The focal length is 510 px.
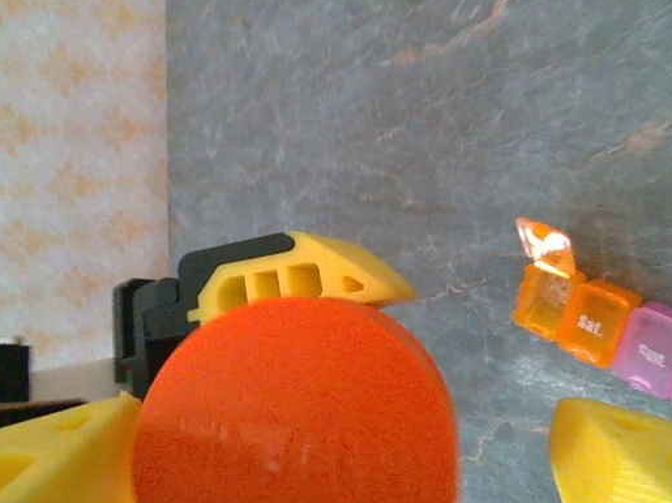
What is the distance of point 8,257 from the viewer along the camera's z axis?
2.086ft

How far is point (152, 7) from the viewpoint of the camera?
65.7 centimetres

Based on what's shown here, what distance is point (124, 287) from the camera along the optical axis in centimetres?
17.9

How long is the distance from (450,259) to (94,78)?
532 millimetres

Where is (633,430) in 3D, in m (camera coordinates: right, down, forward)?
(0.045, 0.027, 0.077)

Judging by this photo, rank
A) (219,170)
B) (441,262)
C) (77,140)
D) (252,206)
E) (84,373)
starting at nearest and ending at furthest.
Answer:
1. (84,373)
2. (441,262)
3. (252,206)
4. (219,170)
5. (77,140)

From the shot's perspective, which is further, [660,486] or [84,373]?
[84,373]

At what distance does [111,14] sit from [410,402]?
2.314 ft

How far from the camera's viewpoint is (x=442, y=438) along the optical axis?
0.07 m

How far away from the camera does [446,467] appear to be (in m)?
0.07

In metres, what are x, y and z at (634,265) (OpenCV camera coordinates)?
(0.155, 0.007, 0.260)

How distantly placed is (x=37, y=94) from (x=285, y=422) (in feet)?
2.19

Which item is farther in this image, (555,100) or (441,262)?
(441,262)

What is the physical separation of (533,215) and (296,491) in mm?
261

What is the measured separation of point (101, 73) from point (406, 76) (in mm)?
468

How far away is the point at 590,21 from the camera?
0.26 metres

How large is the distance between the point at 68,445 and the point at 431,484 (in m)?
0.05

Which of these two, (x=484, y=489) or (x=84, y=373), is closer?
(x=84, y=373)

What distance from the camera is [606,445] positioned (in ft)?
0.25

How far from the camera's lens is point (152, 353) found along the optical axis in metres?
0.17

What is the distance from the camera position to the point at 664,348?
23.6cm

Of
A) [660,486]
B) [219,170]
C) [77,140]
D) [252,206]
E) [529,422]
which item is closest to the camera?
[660,486]

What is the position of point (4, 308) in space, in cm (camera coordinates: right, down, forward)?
(-41.7, 7.1, 64.9)
